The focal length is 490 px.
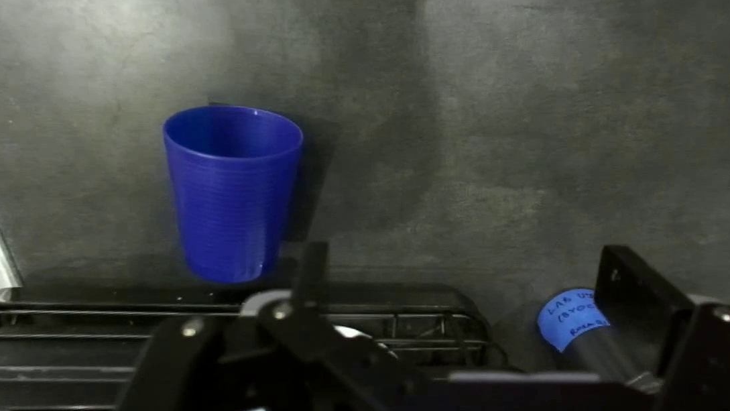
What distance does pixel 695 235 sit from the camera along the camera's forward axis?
382mm

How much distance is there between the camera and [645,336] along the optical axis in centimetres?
13.2

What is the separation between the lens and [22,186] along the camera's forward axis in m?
0.36

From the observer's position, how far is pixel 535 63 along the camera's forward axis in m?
0.33

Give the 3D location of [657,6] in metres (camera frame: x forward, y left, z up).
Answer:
(0.314, -0.189, 0.129)

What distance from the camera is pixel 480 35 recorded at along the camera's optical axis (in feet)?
1.04

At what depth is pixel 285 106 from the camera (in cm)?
33.3

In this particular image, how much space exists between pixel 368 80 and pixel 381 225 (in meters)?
0.11

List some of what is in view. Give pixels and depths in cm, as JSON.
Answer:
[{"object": "upright black cylinder", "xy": [588, 338], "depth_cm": 34.9}]

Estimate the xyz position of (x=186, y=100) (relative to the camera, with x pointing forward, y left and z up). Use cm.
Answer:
(33.1, 11.9, 7.0)

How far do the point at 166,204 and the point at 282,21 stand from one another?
15.6cm

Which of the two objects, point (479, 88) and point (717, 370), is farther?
point (479, 88)

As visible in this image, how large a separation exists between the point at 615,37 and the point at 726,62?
0.270 ft

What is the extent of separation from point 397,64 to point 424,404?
0.28m

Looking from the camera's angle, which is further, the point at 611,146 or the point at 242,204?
the point at 611,146

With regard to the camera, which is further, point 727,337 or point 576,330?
point 576,330

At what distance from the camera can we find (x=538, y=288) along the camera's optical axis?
0.40 meters

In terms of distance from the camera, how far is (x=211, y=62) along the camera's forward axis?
1.055 ft
